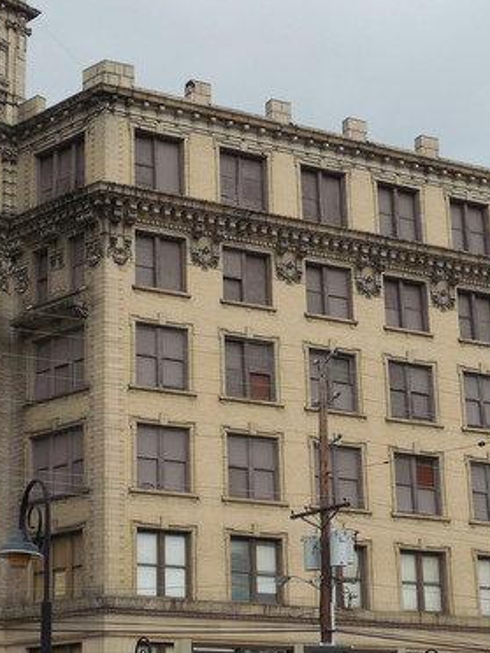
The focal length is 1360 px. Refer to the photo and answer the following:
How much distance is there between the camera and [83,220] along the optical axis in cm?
5073

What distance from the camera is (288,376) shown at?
2071 inches

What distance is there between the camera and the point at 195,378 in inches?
1987

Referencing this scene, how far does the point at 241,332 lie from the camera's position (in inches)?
2055

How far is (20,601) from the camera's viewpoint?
4860 cm

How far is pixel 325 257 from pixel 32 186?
12065 mm

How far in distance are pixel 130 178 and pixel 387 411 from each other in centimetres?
1371

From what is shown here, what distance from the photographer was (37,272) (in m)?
52.7

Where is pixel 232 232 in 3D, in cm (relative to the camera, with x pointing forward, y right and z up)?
(5321, -49, 364)

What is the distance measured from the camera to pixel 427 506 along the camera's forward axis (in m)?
54.3

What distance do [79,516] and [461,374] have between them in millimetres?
18126

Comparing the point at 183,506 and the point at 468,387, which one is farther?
the point at 468,387

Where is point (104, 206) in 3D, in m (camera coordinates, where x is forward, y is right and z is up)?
(50.34, -5.20, 4.45)

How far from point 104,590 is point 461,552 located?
51.5 ft

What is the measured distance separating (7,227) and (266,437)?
13038 millimetres

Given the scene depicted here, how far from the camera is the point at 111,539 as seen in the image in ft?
153

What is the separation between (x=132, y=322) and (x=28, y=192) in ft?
25.8

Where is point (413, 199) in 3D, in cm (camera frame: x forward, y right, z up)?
(5876, 711, 538)

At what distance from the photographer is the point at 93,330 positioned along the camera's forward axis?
4938cm

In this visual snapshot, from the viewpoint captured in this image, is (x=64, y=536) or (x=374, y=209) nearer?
(x=64, y=536)
